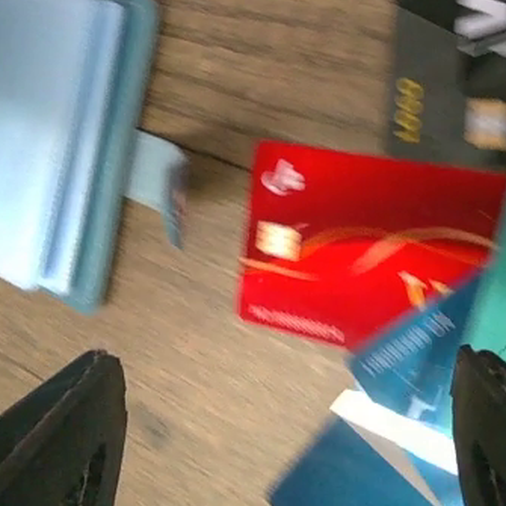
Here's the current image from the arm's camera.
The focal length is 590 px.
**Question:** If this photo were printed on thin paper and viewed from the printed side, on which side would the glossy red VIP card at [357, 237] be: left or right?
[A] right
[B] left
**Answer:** [A]

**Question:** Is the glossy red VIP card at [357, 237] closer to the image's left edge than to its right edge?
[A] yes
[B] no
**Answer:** [B]

